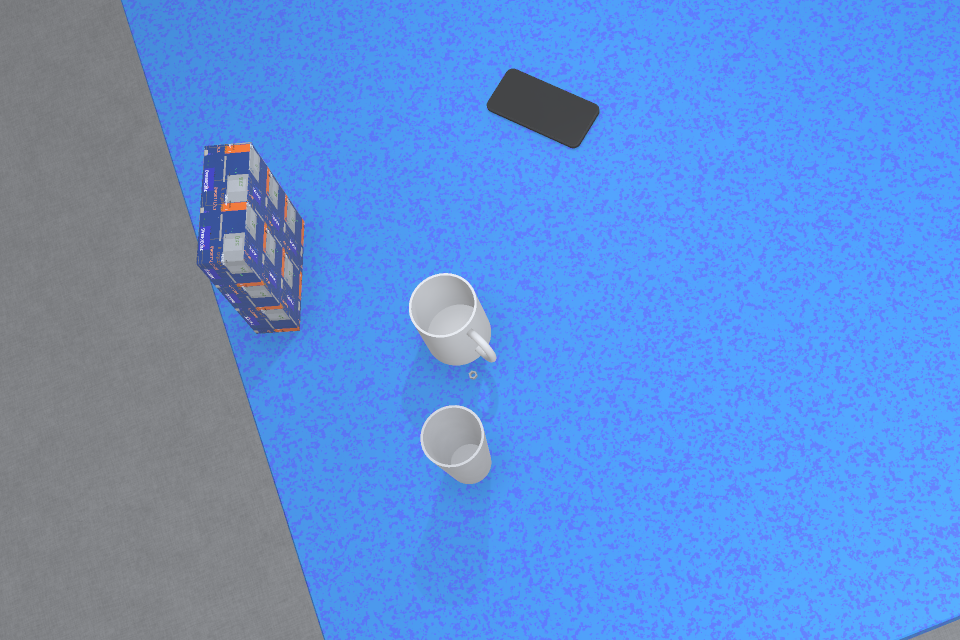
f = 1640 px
(1) How far back from the lens is the cup at (457, 443)? A rough figure will do.
Solution: That's 2.0 meters.
(2) Measure the cup at (457, 443) to the mug at (448, 314), straight line. A rough figure will do.
Solution: Roughly 0.2 meters.
(3) Estimate depth: the mug at (448, 314). A rough figure will do.
Solution: Maybe 2.1 meters.
(4) Please report the distance between the lens and the box at (250, 238). A rough figure will do.
Solution: Roughly 2.0 meters from the viewpoint.
(5) What's the 3D distance the box at (250, 238) to the phone at (543, 108)? A rough figure will do.
Solution: Around 0.5 meters.
